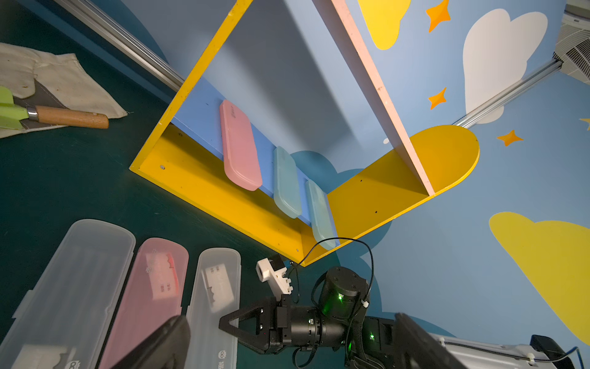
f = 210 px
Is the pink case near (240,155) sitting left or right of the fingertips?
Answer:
left
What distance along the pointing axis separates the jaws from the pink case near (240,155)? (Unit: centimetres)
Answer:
30.7 cm
